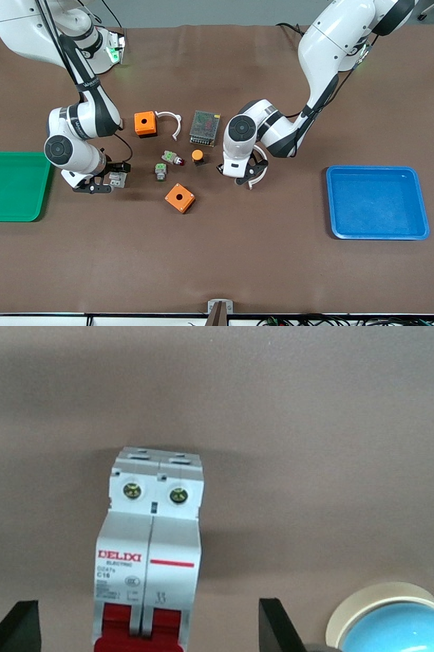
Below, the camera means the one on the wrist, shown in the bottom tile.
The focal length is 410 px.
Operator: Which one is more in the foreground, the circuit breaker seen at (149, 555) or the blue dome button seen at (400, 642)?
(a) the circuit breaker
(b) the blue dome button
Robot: (a)
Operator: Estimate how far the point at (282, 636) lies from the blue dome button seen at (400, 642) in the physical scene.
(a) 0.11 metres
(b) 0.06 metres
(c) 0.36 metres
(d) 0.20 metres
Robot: (a)
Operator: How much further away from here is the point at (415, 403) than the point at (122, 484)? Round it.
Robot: 0.04 metres
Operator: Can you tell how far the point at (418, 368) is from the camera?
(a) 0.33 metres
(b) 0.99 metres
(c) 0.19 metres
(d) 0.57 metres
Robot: (c)
